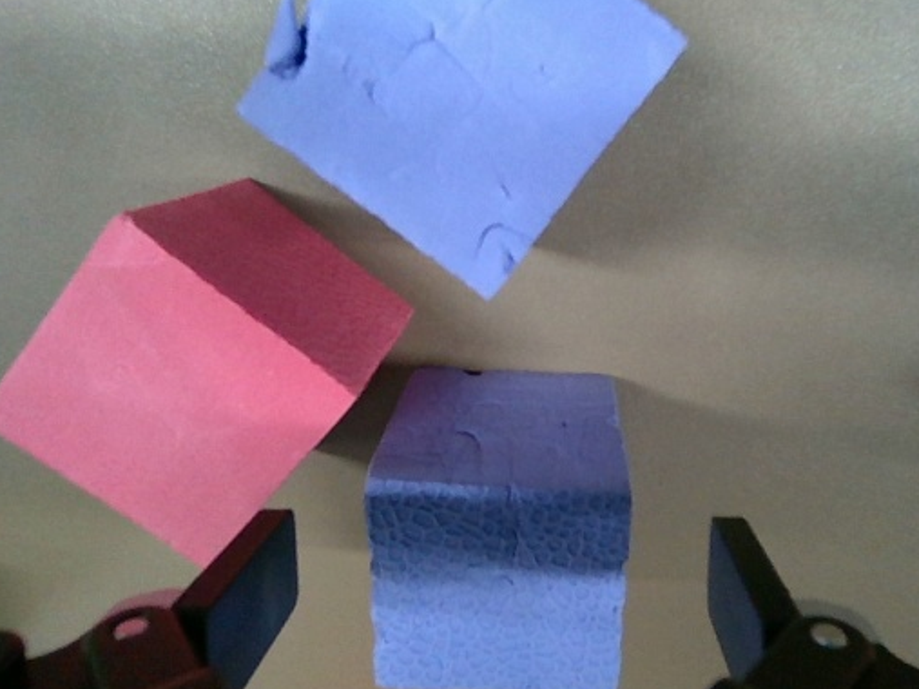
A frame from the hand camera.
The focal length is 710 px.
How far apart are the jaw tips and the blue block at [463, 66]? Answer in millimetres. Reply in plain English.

The straight-line distance between the gripper tips and the blue block at [463, 66] is 109 mm.

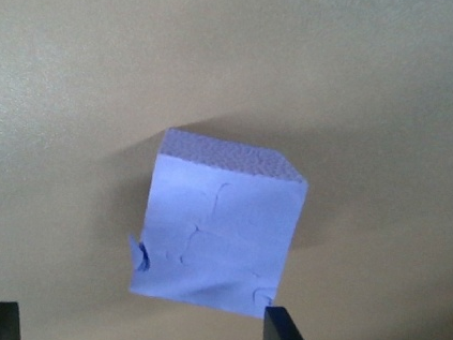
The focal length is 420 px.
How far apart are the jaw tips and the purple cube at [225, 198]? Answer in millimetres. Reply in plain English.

The straight-line distance between the gripper tips and the purple cube at [225, 198] is 61 mm.

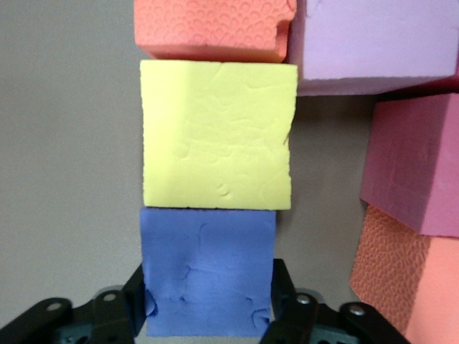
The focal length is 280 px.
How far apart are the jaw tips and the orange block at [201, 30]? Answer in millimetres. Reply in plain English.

The straight-line distance between the gripper tips and the orange block at [201, 30] is 131 mm.

